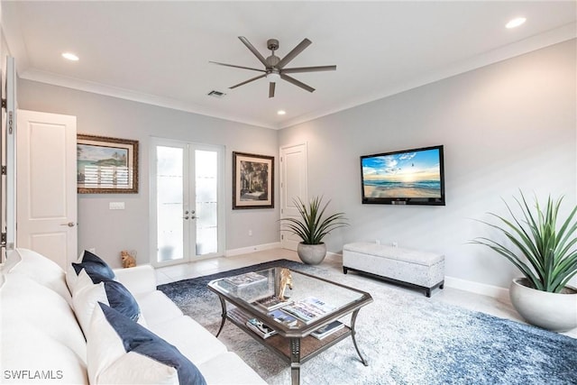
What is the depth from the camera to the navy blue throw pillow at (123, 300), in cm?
133.1
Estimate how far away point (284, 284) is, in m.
2.45
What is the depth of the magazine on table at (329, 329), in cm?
189.6
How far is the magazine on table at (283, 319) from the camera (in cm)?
174.0
